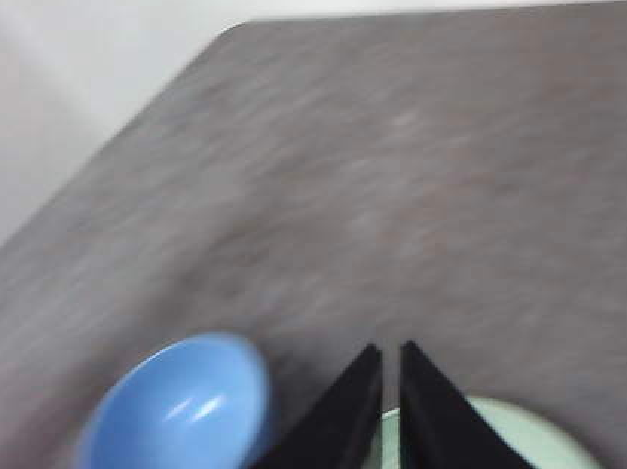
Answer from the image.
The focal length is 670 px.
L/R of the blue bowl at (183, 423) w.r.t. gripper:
left
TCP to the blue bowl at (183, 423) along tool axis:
30.3cm
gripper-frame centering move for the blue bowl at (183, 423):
left 15.2cm, then down 26.0cm
